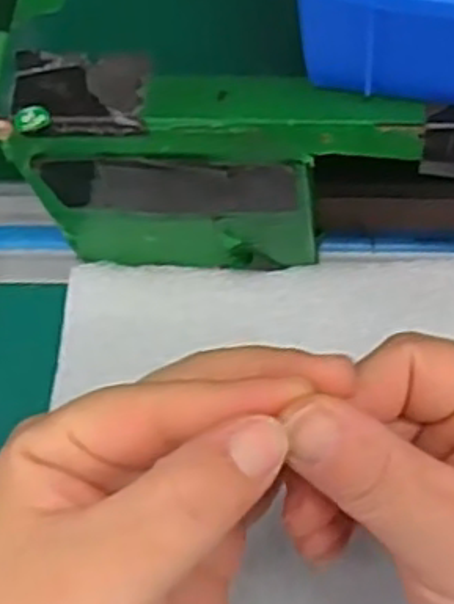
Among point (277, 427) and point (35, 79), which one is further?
point (35, 79)

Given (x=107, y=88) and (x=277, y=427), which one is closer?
(x=277, y=427)

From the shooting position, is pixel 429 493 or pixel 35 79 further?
pixel 35 79

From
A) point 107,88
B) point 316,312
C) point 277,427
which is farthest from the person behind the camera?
point 316,312

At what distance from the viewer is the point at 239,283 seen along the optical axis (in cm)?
33.9

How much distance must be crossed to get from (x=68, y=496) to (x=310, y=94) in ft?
0.416

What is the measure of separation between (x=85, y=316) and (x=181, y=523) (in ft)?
0.547

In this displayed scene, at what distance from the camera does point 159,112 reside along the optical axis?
0.253 m

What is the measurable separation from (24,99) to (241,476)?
0.133m

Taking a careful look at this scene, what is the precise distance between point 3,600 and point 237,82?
0.149m

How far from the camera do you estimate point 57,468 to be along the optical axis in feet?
0.703

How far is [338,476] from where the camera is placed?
20.1cm

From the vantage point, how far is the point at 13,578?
20.2 centimetres

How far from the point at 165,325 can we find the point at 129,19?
0.117 metres

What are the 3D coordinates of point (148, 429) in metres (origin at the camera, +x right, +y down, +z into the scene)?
(-0.018, 0.030, 0.212)

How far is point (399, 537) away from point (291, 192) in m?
0.122

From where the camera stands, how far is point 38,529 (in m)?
0.205

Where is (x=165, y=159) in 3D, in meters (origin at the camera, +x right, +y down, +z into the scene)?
(-0.018, -0.044, 0.269)

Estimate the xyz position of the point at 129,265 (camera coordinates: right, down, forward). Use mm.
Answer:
(-37, -14, 343)

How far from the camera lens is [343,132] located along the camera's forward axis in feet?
0.815

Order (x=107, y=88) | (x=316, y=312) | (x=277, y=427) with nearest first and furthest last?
(x=277, y=427), (x=107, y=88), (x=316, y=312)

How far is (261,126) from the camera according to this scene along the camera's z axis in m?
0.250

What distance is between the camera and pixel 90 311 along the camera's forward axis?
0.342 m
